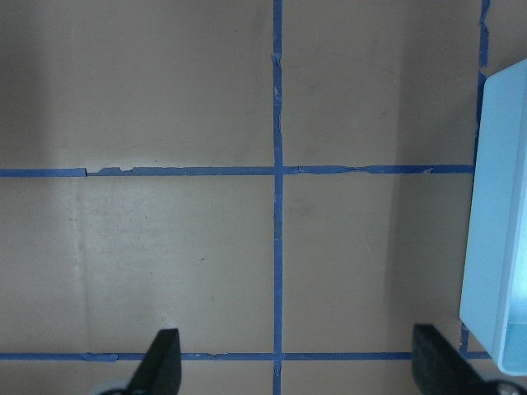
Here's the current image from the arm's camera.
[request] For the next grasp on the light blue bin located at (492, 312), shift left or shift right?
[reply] right
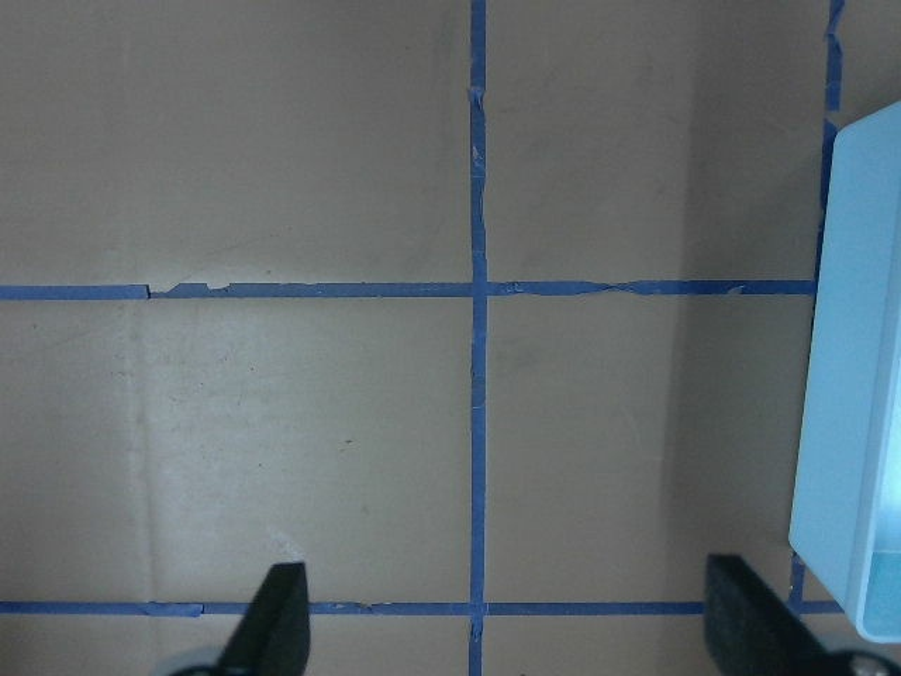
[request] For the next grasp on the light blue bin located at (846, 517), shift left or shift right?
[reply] right
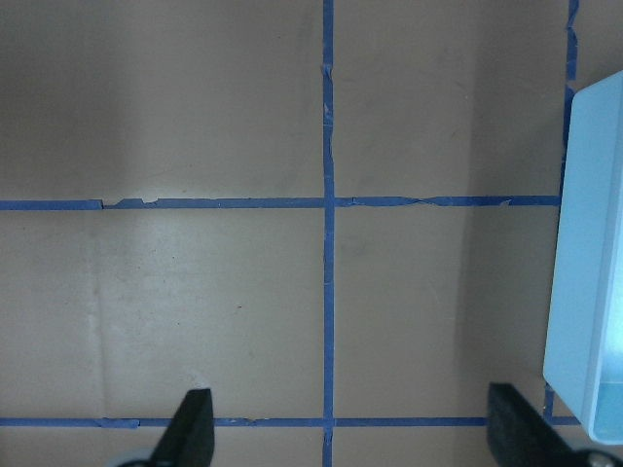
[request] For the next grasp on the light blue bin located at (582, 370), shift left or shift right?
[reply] right
